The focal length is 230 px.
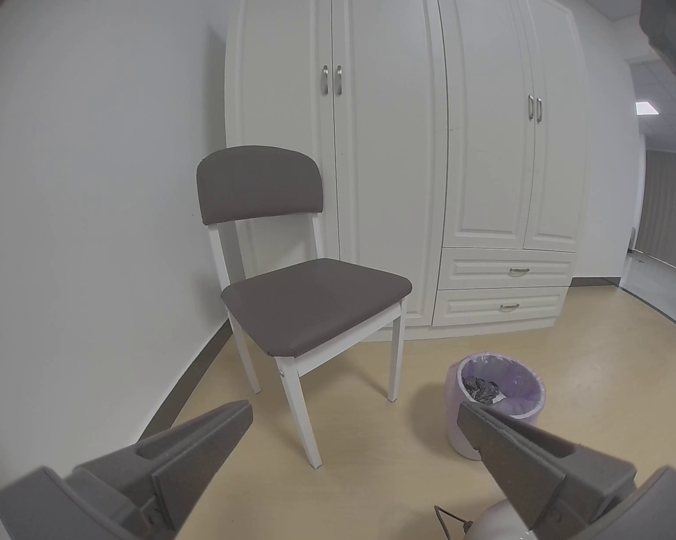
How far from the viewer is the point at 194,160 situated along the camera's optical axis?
87.3 centimetres

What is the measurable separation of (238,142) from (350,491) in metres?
1.138

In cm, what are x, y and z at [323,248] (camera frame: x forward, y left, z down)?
(86.6, 5.7, -8.3)

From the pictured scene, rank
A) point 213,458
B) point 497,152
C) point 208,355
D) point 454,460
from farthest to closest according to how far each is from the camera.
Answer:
1. point 208,355
2. point 497,152
3. point 454,460
4. point 213,458

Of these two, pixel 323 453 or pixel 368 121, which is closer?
pixel 323 453

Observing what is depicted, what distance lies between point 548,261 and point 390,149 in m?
0.887

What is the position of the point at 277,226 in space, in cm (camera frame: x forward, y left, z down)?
(84.5, 22.8, -16.4)

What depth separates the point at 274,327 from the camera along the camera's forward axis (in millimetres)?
376

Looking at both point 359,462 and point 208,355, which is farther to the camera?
point 208,355

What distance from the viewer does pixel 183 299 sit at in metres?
0.792

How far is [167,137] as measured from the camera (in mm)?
687

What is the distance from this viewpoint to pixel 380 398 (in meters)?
0.695

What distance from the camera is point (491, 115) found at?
0.654 m

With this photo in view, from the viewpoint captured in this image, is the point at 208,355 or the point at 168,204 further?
the point at 208,355

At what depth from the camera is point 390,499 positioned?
1.209 feet

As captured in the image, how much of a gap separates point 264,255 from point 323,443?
27.55 inches

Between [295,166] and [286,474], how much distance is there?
88.9 centimetres

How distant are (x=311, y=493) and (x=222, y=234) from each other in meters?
0.975

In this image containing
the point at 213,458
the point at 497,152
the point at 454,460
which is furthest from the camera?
the point at 497,152

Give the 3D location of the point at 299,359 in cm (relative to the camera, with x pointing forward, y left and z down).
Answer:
(36.5, 6.6, 15.2)

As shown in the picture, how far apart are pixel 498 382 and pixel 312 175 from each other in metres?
0.854

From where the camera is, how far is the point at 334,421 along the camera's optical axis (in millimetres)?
617

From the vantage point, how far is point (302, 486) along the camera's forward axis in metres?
0.419
